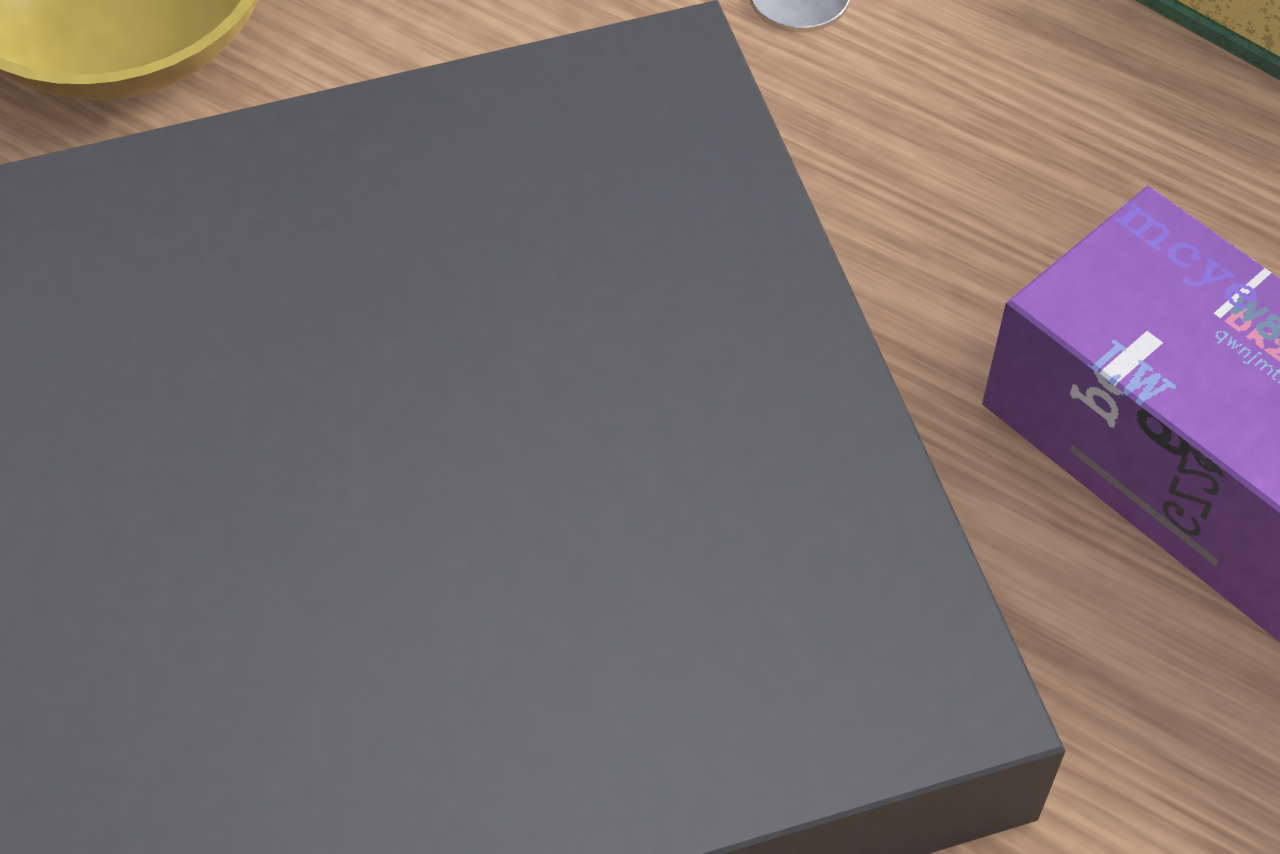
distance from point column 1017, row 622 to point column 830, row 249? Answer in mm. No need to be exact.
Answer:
87 millimetres
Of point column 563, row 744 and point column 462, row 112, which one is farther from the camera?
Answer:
point column 462, row 112
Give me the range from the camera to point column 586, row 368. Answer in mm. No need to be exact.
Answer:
407 millimetres
